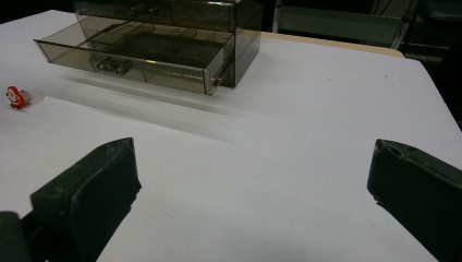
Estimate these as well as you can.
I'd like the distance from the camera to the drawer at x=175, y=57. Report lengths in mm. Number only. 295
From the image, estimate how long the drawer at x=175, y=57 really is. Report lengths in mm. Number only. 227
